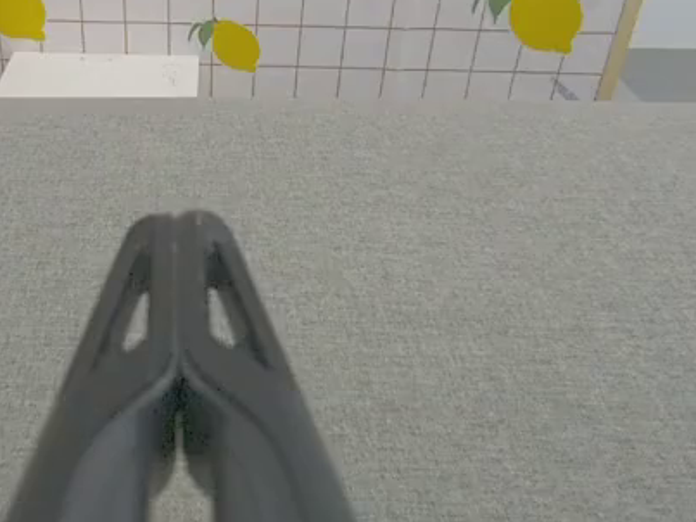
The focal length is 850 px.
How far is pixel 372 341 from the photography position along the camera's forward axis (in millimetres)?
304

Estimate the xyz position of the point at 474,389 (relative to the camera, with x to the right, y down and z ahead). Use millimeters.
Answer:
(38, 41, 293)

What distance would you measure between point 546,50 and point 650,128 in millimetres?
566

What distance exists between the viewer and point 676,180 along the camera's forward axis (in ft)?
1.352

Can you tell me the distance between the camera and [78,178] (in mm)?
362

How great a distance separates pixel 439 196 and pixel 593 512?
6.11 inches

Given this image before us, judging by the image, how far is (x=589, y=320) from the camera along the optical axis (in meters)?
0.325

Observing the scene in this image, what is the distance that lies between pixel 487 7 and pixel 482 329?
27.73 inches

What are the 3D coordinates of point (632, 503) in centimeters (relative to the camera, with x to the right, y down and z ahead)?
(7.8, 6.8, 26.8)

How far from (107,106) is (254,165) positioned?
10.1 cm

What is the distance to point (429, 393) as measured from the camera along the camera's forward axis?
28.9cm

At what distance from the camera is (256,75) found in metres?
0.936

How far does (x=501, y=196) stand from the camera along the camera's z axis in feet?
1.266

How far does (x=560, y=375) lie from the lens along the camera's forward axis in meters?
0.303

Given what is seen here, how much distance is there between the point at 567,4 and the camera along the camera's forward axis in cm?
95.6

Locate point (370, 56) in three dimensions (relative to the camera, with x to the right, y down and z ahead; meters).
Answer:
(0.024, -0.231, 0.962)
